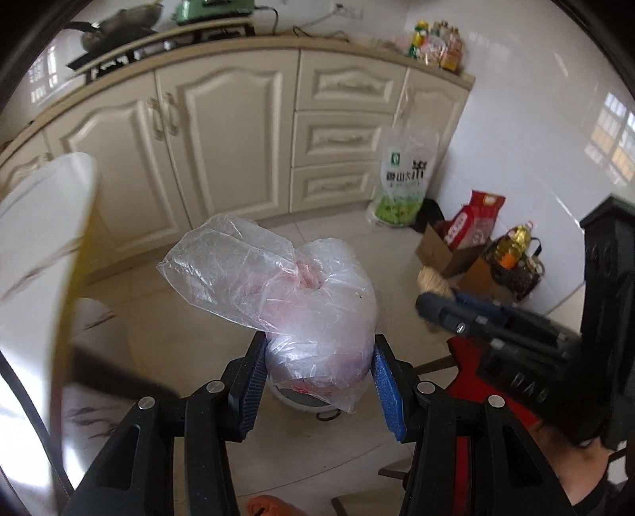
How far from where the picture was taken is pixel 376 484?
0.591m

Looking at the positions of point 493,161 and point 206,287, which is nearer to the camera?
point 206,287

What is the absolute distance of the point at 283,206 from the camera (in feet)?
3.097

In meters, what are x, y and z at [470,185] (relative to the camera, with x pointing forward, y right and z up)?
(1.022, 0.760, 0.463)

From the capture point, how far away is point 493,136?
77.7 cm

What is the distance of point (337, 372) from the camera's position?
0.108 metres

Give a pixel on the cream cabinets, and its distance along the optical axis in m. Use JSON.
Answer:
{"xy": [222, 134], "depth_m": 0.595}

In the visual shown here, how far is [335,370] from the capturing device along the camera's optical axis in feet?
0.352

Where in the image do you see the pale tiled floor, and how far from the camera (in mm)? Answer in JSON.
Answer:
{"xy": [167, 318], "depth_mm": 813}

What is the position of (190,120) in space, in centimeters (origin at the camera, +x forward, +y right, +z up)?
(50.9, -34.0, 42.2)

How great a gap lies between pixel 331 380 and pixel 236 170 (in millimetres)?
771

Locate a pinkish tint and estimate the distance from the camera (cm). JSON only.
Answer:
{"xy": [286, 285], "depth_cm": 12.7}

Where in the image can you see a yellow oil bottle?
(516, 241)

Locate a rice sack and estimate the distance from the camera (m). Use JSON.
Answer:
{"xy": [401, 178], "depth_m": 0.934}

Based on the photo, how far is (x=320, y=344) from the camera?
0.355ft

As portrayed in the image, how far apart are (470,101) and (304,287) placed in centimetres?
127.5

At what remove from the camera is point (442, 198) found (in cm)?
121.9

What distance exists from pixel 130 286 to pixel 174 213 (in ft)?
1.364

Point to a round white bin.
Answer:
(302, 401)

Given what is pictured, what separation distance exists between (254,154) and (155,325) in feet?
2.300

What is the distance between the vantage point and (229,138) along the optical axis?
24.21 inches

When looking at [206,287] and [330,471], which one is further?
[330,471]

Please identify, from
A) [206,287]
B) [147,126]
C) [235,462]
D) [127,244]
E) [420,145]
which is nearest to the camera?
[206,287]
